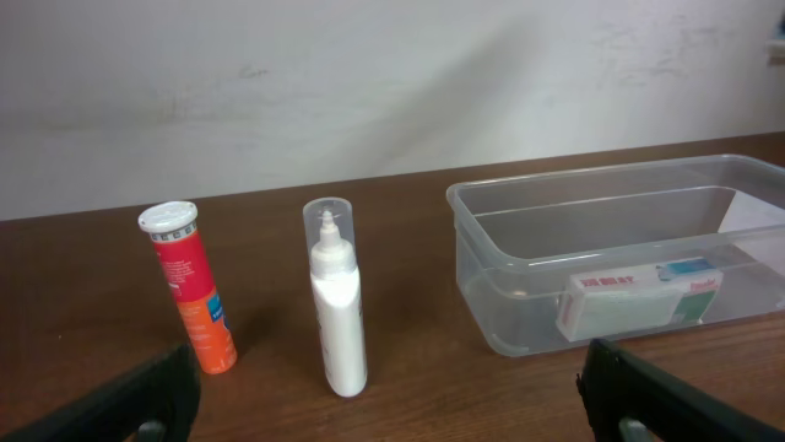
An arrow drawn on the photo from the white bottle located at (334, 249) to the white cap located at (167, 216) points which way horizontally, left or right? Answer: left
Numbering the items starting from the image's right edge, which gets number 1, the white bottle located at (334, 249) or the white cap located at (167, 216)? Answer: the white bottle
If the container located at (557, 226) were knocked straight sideways toward the farther of the photo's left and right edges, which edge would it head for, left or right? Answer: left
